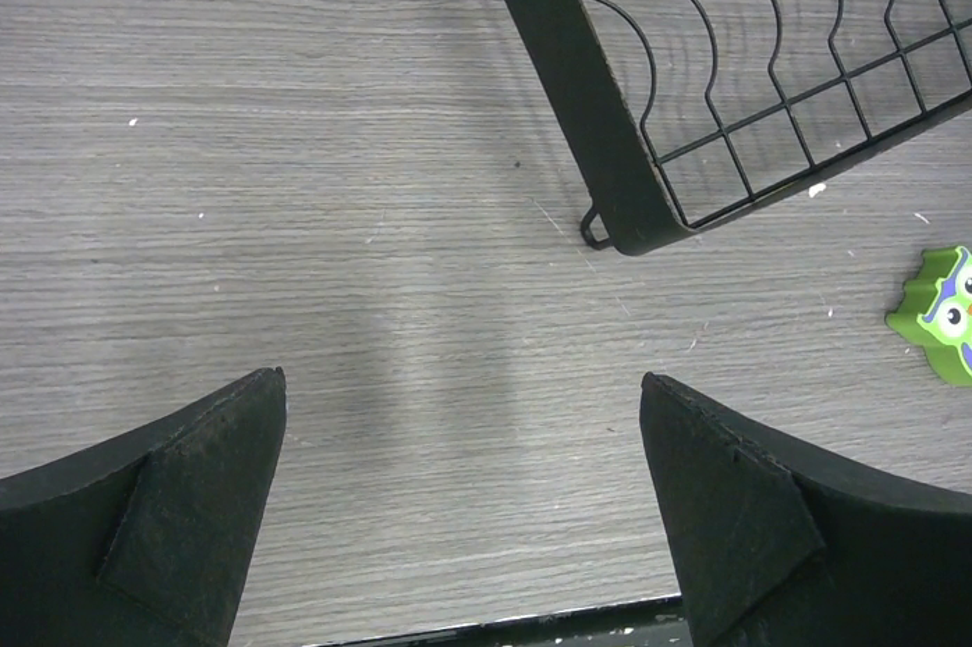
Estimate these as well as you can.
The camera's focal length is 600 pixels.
Q1. How far from the camera would you say the dish rack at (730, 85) is? Round it. Tell me briefly.
A1. Roughly 29 cm from the viewpoint.

Q2. Quick sanity check: is the green owl tile closer than 44 cm to the end effector tips? Write 1 for yes and 0 for no.
A2. 1

Q3. In the left-right direction, how far is the dish rack from the fingers? Round it. Tell me briefly.
A3. 13 cm right to line up with the dish rack.

